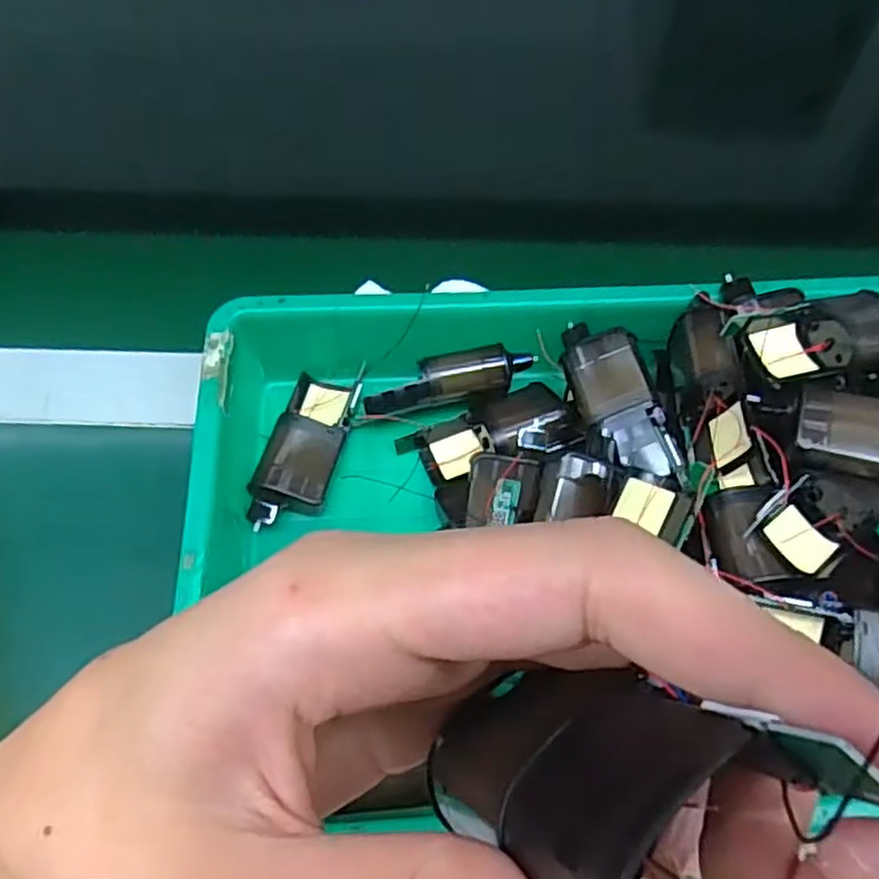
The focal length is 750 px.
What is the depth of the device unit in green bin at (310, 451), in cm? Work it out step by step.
Edges: (309, 375), (255, 531)
True span ≈ 8.4 cm
Span in pixels = √((309 - 255)² + (531 - 375)²) = 165 px
Distance = focal length · true span / span in pixels = 750 · 8.4 / 165 = 38.2 cm
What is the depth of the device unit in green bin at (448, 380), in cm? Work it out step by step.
Edges: (363, 399), (535, 359)
True span ≈ 9.1 cm
Span in pixels = √((535 - 363)² + (399 - 359)²) = 177 px
Distance = focal length · true span / span in pixels = 750 · 9.1 / 177 = 38.6 cm
